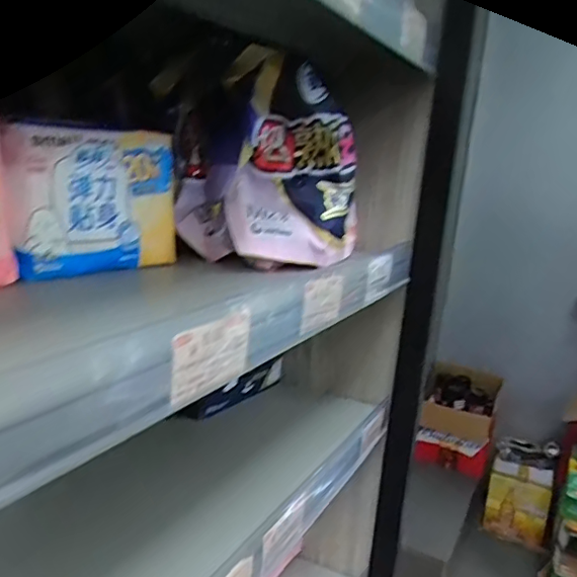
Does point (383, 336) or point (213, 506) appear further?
point (213, 506)

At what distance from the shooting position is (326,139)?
1.336 feet

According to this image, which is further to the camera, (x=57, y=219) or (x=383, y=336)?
(x=383, y=336)

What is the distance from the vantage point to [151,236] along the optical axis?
0.391 meters

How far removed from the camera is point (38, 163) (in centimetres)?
32.2

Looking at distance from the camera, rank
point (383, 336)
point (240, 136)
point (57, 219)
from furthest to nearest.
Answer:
1. point (383, 336)
2. point (240, 136)
3. point (57, 219)

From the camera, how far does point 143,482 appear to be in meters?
0.607

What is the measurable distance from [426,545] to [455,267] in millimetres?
1156

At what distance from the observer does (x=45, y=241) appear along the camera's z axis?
1.098 feet

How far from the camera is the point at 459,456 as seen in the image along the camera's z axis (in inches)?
90.91

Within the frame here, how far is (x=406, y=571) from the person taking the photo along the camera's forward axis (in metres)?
1.985

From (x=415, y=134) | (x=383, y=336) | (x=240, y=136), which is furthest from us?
(x=383, y=336)

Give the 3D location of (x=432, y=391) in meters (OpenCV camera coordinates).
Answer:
(0.613, 0.437, 2.395)

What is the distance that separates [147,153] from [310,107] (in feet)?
0.391

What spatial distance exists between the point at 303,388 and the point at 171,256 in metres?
0.254

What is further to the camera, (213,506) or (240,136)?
(213,506)

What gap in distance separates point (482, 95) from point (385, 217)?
1.692 m

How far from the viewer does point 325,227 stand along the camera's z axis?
1.373 feet

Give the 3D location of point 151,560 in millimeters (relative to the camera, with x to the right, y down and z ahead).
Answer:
(-146, 289, 600)

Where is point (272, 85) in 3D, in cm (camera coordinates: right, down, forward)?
(-1.1, -14.2, 39.3)

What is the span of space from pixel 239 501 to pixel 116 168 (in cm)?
41.5

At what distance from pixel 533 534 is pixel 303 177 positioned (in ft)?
7.111

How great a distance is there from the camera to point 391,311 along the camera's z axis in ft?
1.737
